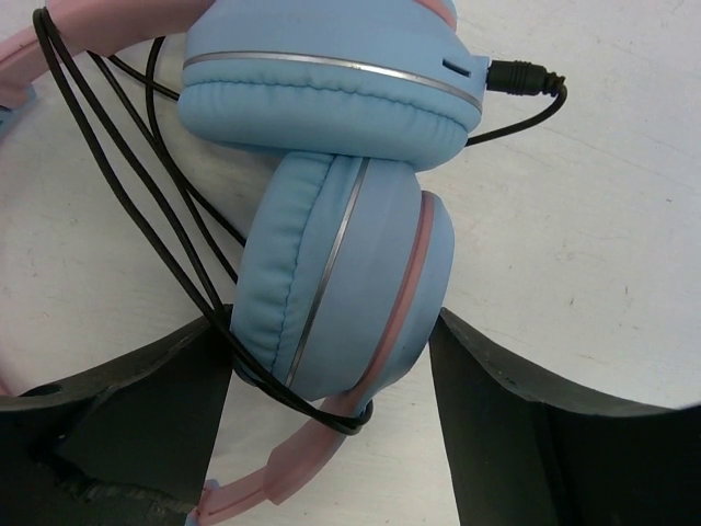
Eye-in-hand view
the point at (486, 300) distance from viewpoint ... 8 inches
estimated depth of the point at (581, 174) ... 8 inches
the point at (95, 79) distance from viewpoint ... 6 inches
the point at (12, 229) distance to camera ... 6 inches
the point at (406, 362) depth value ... 5 inches
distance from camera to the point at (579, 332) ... 8 inches
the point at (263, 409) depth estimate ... 7 inches
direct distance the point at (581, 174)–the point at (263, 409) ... 7 inches
